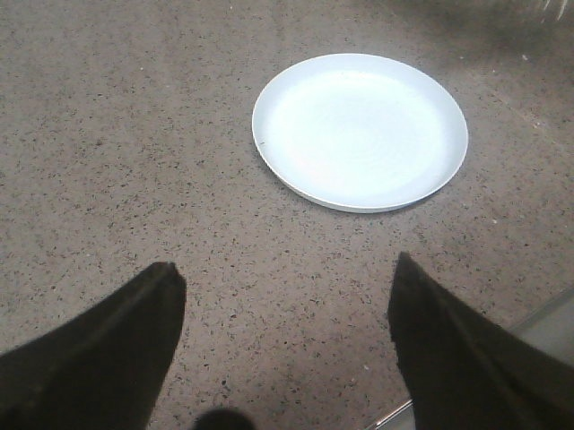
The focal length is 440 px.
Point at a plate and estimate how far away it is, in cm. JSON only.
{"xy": [360, 132], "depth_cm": 39.3}
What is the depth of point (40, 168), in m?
0.368
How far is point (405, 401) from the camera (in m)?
0.266
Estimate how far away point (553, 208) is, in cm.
35.1
